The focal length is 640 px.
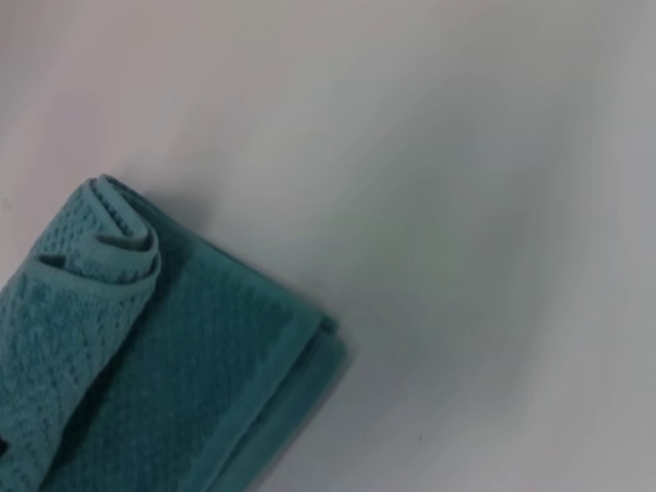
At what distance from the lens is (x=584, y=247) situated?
30.7 centimetres

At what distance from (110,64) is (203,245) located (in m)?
0.114

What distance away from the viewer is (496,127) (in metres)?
0.317

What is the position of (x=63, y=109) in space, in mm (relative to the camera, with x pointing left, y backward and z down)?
(134, -347, -71)

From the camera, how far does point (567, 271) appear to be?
30.7 cm

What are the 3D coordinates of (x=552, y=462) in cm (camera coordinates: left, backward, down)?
(-11.3, -30.0, 10.4)

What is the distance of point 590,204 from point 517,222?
3.5 centimetres

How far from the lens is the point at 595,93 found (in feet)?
1.027

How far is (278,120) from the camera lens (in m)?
0.330

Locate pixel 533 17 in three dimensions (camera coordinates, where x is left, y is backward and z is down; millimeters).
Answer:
(-110, -319, -110)

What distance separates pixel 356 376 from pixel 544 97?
166 mm

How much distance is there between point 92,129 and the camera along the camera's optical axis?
34.4 cm

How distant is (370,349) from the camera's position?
1.033 feet

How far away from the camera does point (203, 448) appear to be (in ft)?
0.928

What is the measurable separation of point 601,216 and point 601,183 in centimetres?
1.6

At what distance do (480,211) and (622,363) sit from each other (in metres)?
0.096

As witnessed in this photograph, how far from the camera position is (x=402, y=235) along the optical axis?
1.042 ft

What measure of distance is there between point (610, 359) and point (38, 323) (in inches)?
9.94
